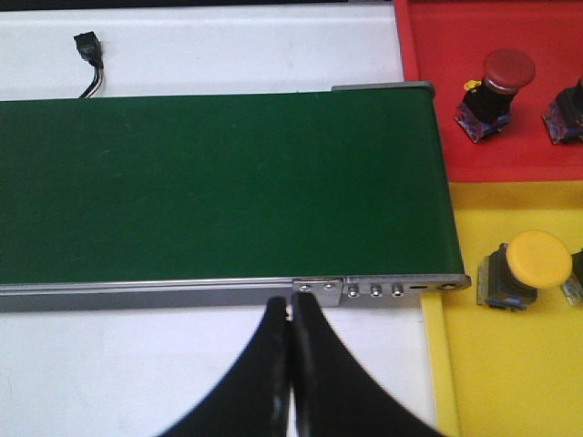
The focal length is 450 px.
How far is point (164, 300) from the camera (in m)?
0.33
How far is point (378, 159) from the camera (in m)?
0.32
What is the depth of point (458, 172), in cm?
35.8
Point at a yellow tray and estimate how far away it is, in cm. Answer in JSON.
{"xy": [510, 365], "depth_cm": 32.2}
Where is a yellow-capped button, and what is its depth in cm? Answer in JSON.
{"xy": [528, 268], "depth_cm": 27.5}
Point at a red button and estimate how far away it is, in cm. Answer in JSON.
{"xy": [496, 86], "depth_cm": 34.4}
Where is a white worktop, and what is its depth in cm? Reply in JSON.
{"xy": [110, 373], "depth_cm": 33.2}
